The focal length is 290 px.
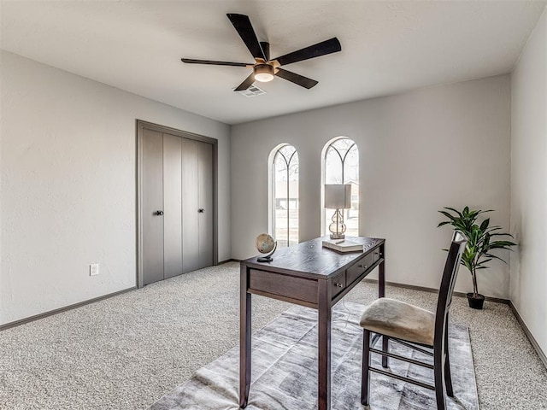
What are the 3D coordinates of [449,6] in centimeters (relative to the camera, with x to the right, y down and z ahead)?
(122, -137, 202)

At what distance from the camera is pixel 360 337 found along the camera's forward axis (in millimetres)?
2400

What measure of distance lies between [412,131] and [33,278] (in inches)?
174

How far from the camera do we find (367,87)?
3.47 meters

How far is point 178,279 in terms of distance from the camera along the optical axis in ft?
13.6

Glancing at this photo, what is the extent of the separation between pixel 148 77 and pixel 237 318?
271 centimetres

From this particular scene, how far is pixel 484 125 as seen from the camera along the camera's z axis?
3217 mm

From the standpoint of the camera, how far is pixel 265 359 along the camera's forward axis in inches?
82.4

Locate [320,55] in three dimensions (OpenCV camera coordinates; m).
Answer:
(0.35, -1.12, 2.19)

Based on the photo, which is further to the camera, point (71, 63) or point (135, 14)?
point (71, 63)

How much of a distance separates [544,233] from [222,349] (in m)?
2.50

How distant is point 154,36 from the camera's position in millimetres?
2385

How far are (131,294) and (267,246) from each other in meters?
2.64

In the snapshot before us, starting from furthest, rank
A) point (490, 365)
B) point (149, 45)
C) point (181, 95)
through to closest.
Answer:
point (181, 95), point (149, 45), point (490, 365)

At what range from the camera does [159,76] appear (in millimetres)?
3158

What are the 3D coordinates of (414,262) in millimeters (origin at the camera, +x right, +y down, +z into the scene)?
(1757, 721, 3648)

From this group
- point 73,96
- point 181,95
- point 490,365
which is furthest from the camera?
point 181,95

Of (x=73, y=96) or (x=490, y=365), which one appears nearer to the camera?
(x=490, y=365)

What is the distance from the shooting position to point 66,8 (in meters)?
2.04

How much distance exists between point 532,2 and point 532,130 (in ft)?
3.09

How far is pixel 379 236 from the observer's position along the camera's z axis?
3836 millimetres

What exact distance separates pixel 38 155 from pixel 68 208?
0.59 metres

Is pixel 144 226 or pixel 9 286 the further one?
pixel 144 226
